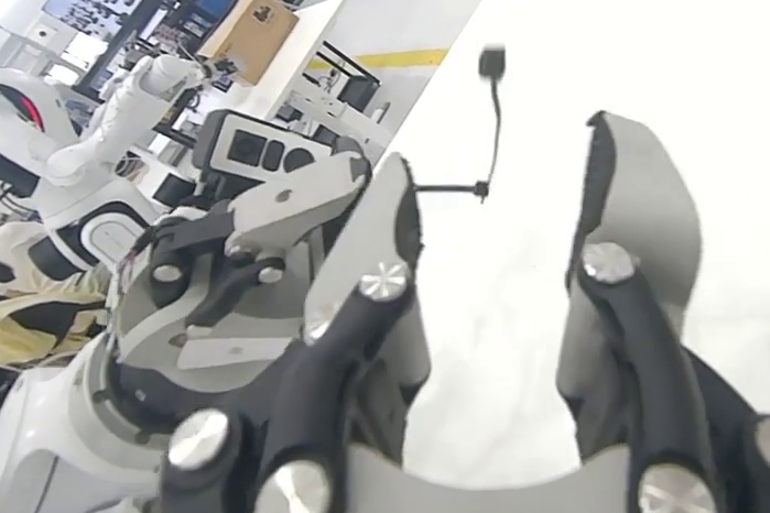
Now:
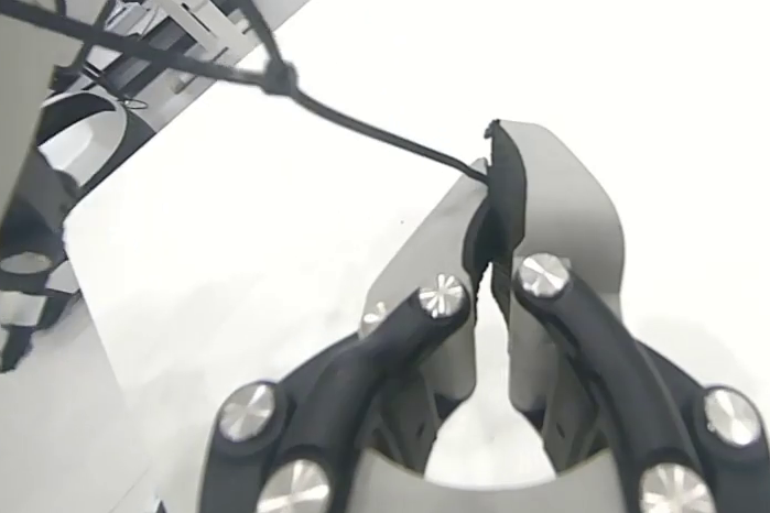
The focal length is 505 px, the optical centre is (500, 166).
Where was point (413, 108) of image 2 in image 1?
[523, 162]
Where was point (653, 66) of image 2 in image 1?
[723, 72]
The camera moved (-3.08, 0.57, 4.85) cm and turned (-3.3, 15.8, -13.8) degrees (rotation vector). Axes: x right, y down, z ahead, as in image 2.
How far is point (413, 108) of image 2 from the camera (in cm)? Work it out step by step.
Same point in image 1: (523, 162)
Lens distortion: small
Corrected for the turn = (523, 162) rotated by (3.3, -15.8, 13.8) degrees = (387, 121)
Parallax in x = 387 − 413 = -26 px
Pixels from centre = 387 − 500 = -113 px
Depth = (focal length × move right − pixels from centre × move ahead) / parallax = (505 × (-3.08) − (-113) × 4.85) / (-26) = (-1555.4 − (-548.05)) / (-26) = -1007.35 / (-26) = 38.7 cm
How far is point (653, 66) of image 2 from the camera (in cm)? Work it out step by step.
Same point in image 1: (723, 72)
Lens distortion: small
Corrected for the turn = (723, 72) rotated by (3.3, -15.8, 13.8) degrees = (591, 87)
Parallax in x = 591 − 653 = -62 px
Pixels from centre = 591 − 500 = 91 px
Depth = (focal length × move right − pixels from centre × move ahead) / parallax = (505 × (-3.08) − 91 × 4.85) / (-62) = (-1555.4 − 441.35) / (-62) = -1996.75 / (-62) = 32.2 cm
